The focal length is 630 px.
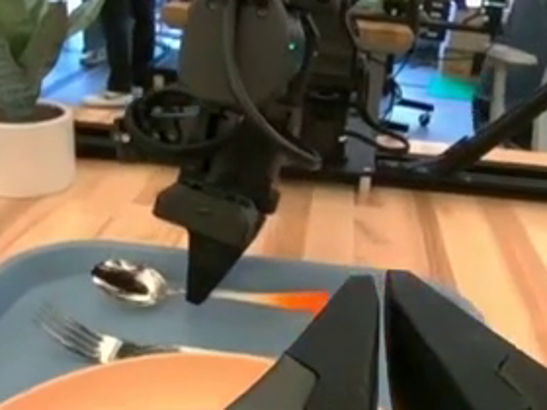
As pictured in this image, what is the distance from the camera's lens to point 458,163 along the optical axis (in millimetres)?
703

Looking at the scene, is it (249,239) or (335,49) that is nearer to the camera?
(249,239)

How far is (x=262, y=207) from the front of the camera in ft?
1.39

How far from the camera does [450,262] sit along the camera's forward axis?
55.5 cm

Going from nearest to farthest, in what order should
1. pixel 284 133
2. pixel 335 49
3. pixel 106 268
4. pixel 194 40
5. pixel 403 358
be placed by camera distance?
pixel 403 358 < pixel 194 40 < pixel 284 133 < pixel 106 268 < pixel 335 49

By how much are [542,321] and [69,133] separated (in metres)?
0.47

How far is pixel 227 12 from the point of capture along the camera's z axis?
33.0cm

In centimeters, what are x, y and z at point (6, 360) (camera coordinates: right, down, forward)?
(-16.3, 9.6, 40.4)

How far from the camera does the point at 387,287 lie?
0.10 meters

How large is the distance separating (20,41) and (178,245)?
0.749ft

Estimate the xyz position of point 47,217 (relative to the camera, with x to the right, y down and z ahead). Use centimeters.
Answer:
(-20.2, 1.1, 58.6)

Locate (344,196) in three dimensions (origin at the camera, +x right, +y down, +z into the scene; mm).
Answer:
(77, -9, 673)

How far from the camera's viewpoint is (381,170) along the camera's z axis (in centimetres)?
70.1

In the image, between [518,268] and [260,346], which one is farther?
[518,268]

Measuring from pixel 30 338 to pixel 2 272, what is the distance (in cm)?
6.0

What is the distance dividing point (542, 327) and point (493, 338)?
0.44 metres

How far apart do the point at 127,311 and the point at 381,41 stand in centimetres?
190.7

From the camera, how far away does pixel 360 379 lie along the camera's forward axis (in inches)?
2.67

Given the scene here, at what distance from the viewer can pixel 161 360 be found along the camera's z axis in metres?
0.36

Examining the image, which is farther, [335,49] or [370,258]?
[335,49]

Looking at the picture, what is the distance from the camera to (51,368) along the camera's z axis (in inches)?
15.75

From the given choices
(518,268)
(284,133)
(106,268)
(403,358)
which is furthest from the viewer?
(518,268)

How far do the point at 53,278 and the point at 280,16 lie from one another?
0.903 feet
